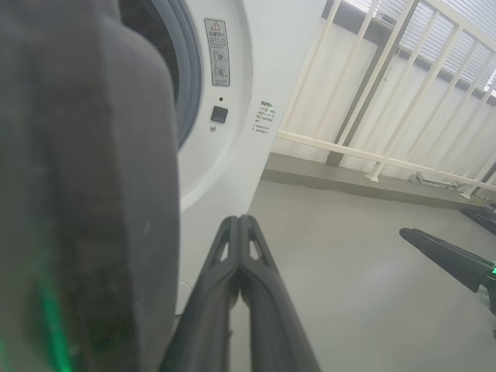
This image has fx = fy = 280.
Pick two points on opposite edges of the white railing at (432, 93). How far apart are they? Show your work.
Actual size: about 76.2 cm
Opposite edges: (400, 168), (466, 19)
Size in the image = sqrt((466 - 400)^2 + (168 - 19)^2) = 163 px
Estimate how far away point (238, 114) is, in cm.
40.8
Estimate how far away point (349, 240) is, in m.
1.092
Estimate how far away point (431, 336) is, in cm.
77.3
